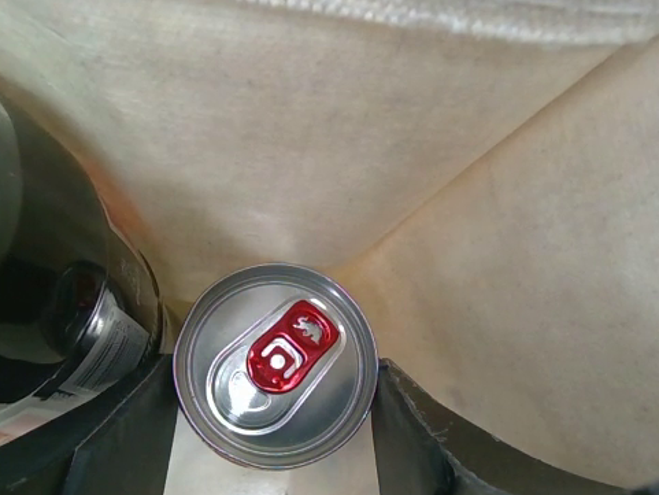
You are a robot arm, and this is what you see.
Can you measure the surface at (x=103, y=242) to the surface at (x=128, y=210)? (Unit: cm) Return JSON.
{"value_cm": 1.7}

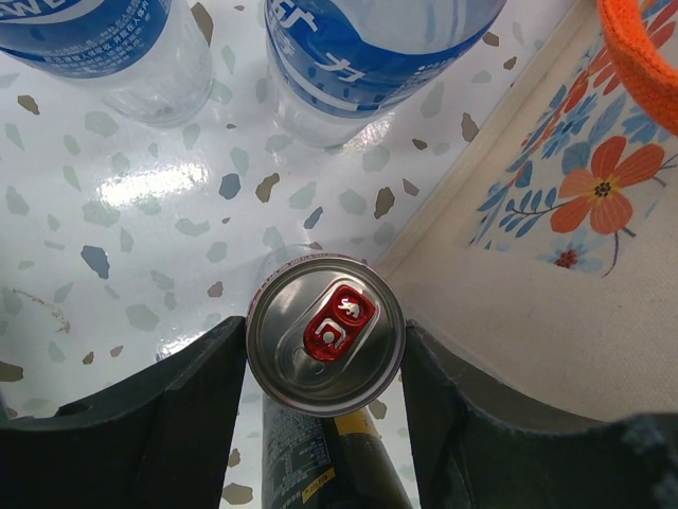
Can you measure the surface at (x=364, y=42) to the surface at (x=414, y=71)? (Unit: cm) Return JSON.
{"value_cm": 1.7}

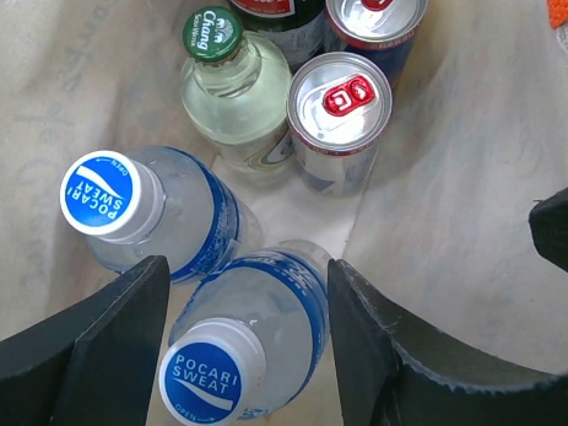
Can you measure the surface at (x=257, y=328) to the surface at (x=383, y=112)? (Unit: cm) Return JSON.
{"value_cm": 12.3}

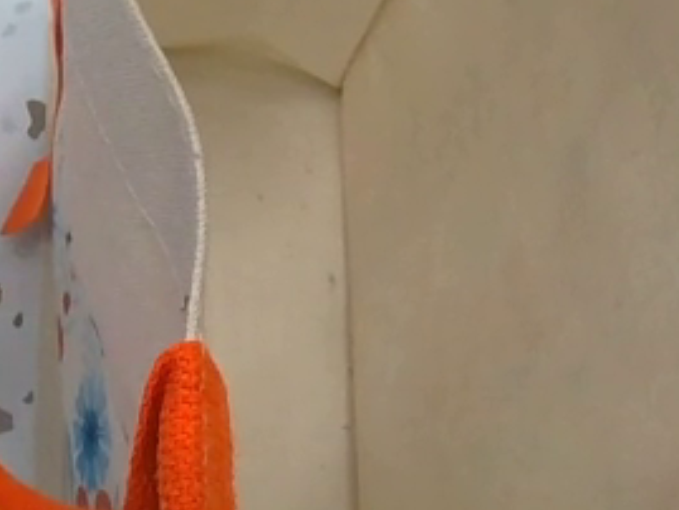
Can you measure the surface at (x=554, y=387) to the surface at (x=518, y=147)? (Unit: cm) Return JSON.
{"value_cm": 8.3}

